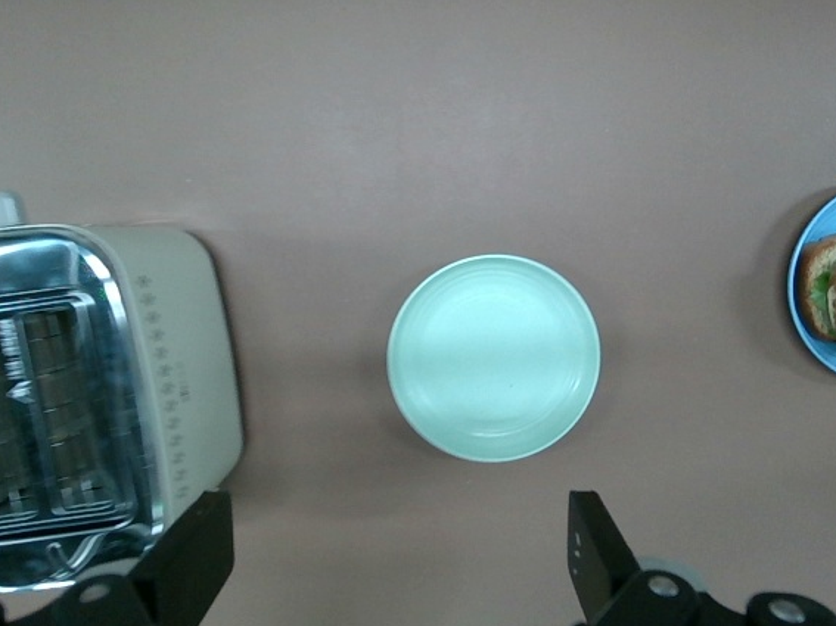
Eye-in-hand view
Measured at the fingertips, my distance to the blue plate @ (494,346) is 394 mm.
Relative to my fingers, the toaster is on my left.
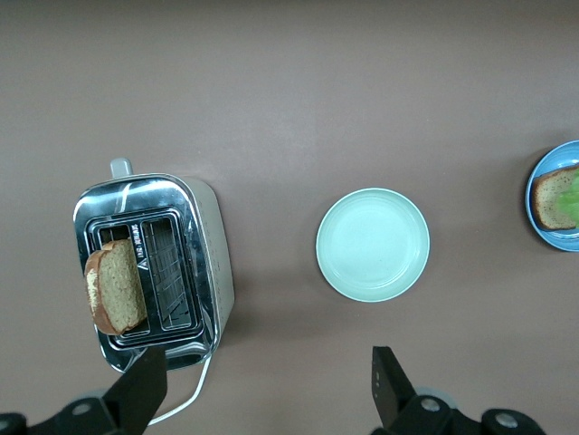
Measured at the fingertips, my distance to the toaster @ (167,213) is 303 mm.
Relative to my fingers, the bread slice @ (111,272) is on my left.
